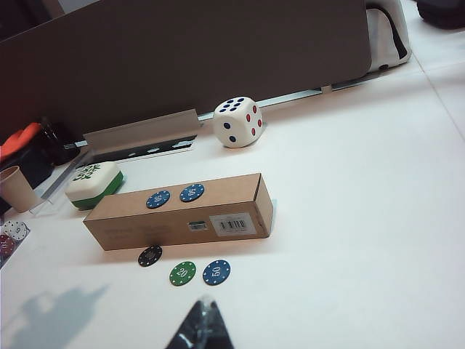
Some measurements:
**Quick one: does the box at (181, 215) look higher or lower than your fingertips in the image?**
Higher.

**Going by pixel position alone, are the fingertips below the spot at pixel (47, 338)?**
No.

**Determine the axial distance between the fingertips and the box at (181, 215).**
Around 30.9 cm.

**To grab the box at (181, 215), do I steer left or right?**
Left.

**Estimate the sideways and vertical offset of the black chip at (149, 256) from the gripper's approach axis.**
Left 13.2 cm; down 29.4 cm.

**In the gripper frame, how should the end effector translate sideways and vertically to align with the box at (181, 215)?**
Left 7.7 cm; down 21.8 cm.

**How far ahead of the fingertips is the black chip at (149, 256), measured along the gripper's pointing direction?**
Around 30.4 cm.

